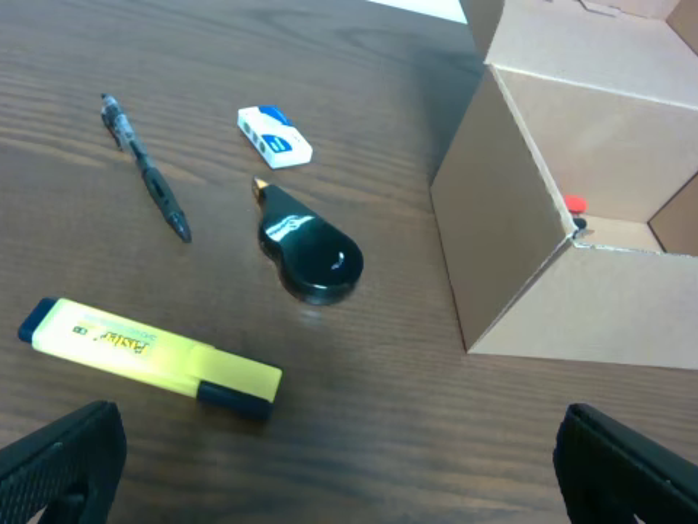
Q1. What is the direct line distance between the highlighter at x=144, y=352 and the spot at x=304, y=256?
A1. 94 mm

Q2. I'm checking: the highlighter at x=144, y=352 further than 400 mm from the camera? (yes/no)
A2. no

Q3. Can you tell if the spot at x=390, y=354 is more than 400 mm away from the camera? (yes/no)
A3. no

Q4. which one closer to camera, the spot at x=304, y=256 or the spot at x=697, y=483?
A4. the spot at x=697, y=483

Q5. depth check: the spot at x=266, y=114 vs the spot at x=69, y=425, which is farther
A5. the spot at x=266, y=114

